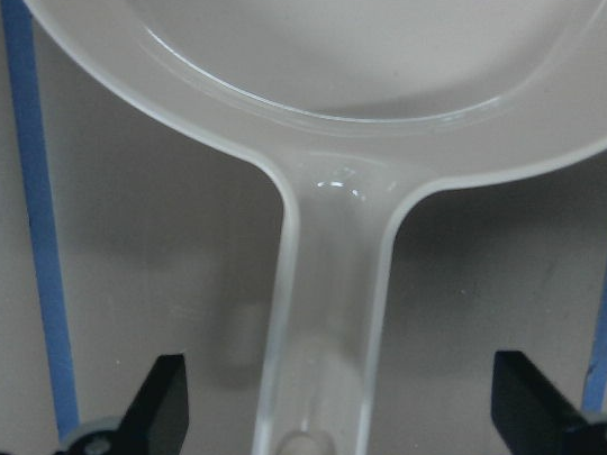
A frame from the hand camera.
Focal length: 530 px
The range from the camera to the point at (20, 6) is 19 cm.
Of the point at (30, 270) and the point at (516, 158), the shallower in depth is the point at (516, 158).
The photo places the point at (35, 211) at a depth of 20 cm.
Relative to the camera, the point at (275, 91) is deeper than the point at (315, 163) by 3 cm.
The real-world distance between the point at (35, 211) and the point at (516, 158) is approximately 18 cm.
The point at (305, 54) lies at roughly 19 cm from the camera.
